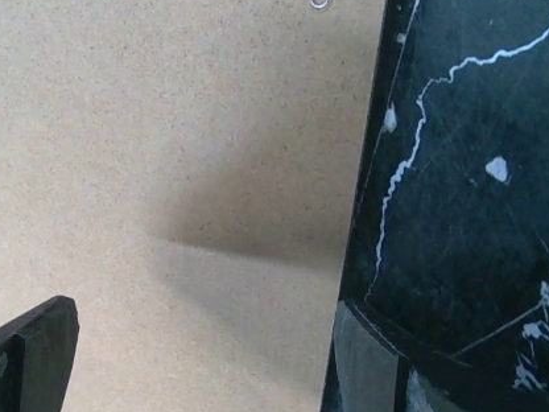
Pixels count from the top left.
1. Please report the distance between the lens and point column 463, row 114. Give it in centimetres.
Depth: 11.2 centimetres.
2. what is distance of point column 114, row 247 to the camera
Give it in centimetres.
About 17.5 centimetres from the camera.
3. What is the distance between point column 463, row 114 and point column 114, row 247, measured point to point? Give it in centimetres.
They're about 11.0 centimetres apart.
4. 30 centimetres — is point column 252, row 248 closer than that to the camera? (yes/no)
Yes.
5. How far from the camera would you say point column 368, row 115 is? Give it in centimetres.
Its depth is about 12.7 centimetres.
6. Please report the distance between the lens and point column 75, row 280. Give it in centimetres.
About 19.0 centimetres from the camera.
